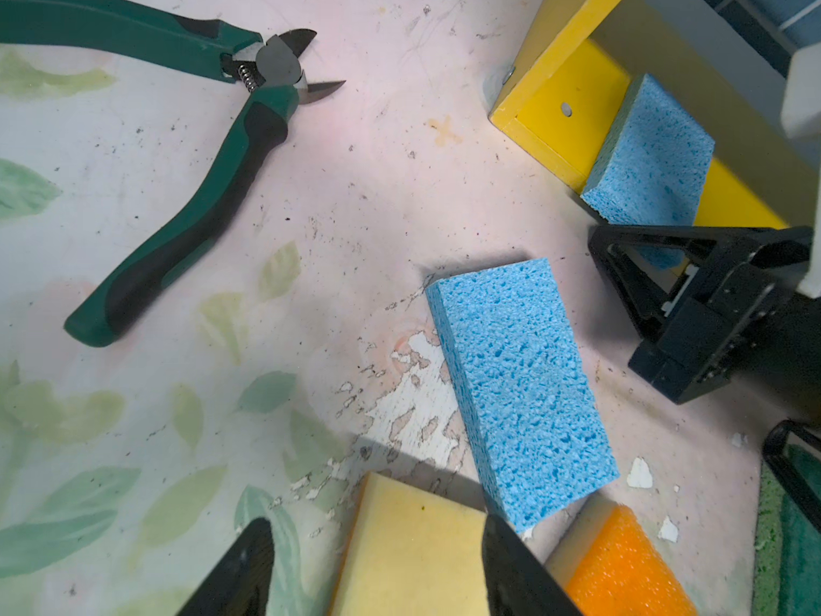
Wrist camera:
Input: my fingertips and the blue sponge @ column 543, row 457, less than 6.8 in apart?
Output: Yes
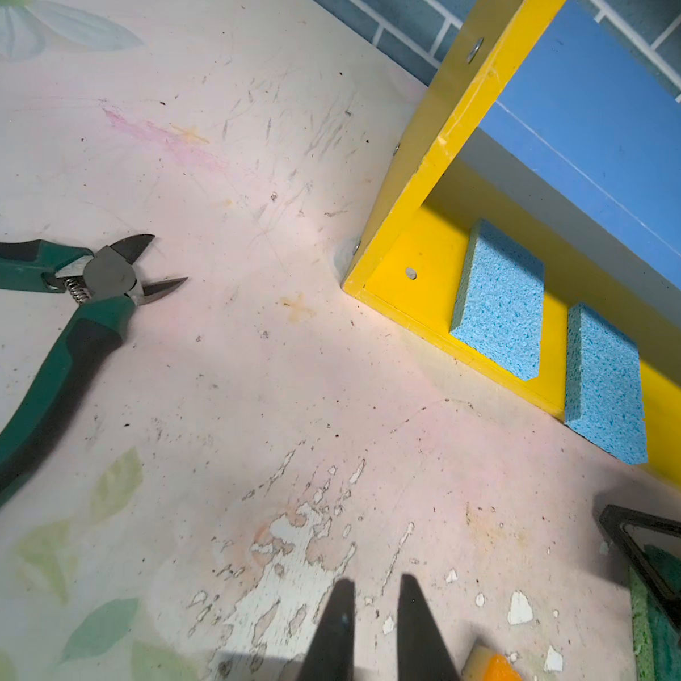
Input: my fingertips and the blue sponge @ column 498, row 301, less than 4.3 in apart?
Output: No
